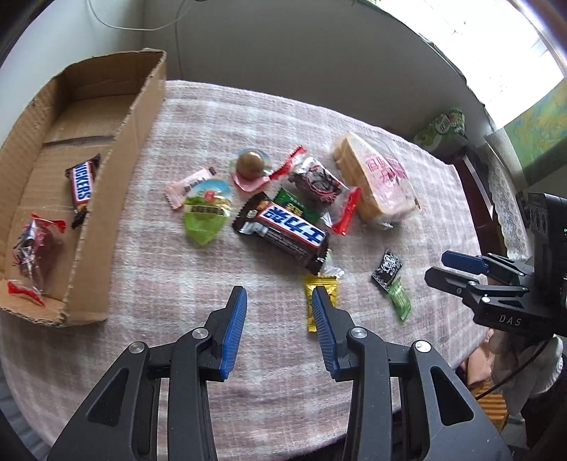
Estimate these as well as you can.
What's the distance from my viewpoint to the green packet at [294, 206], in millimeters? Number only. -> 196
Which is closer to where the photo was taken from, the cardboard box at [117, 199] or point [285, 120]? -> cardboard box at [117, 199]
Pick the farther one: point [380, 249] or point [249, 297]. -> point [380, 249]
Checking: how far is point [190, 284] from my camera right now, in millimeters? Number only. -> 152
